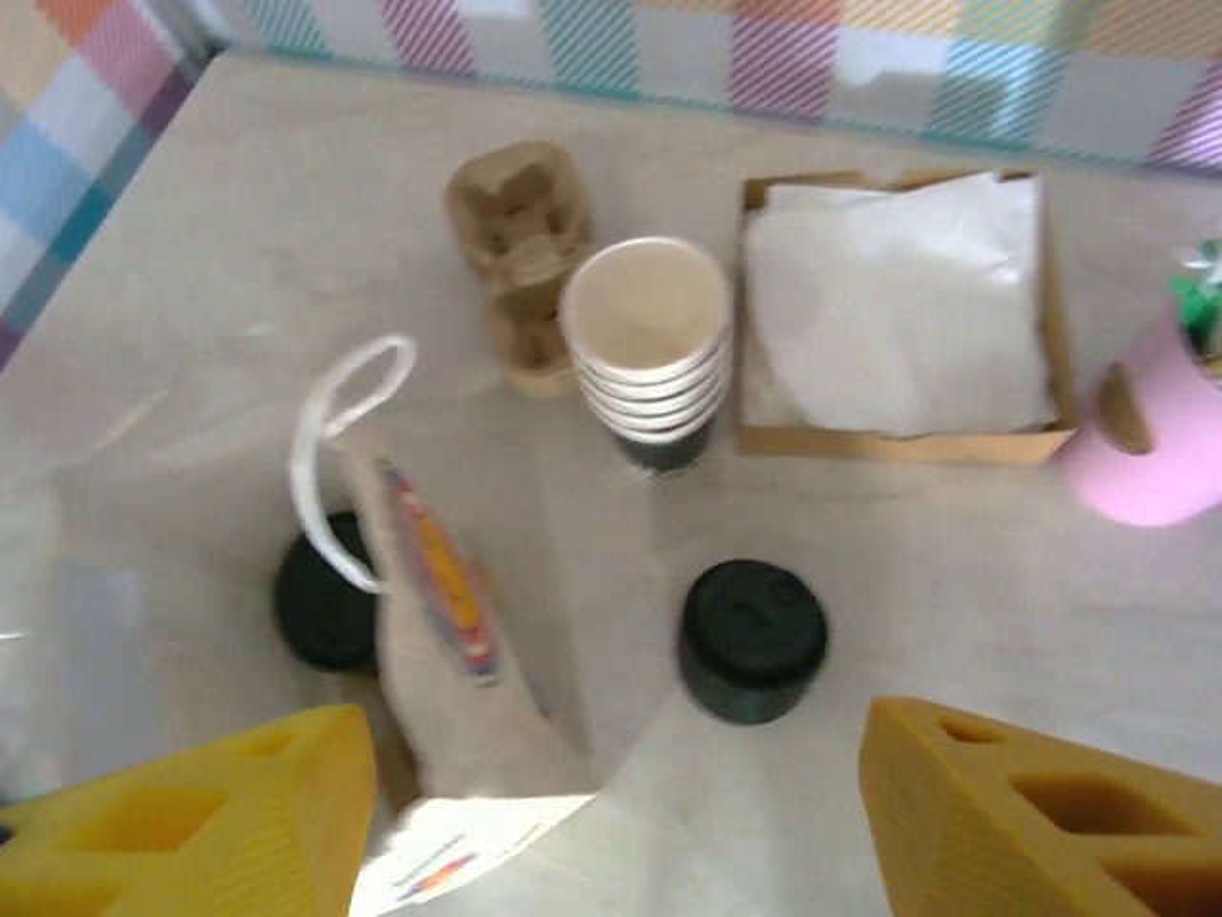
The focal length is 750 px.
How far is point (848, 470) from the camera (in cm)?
53.6
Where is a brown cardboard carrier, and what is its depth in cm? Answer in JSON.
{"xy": [1024, 447], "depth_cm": 49.4}
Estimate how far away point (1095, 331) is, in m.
0.552
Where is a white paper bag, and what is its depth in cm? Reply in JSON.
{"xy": [503, 774], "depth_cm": 29.4}
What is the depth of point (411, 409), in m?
0.605
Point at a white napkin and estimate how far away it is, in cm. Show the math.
Location: (892, 300)
Endpoints: (755, 318), (1035, 300)
Size in pixels = √((1035 − 755)² + (318 − 300)²) = 281 px
True size ≈ 19.6 cm
Depth = focal length × true size ÷ size in pixels = 750 × 19.6 ÷ 281 = 52.3 cm
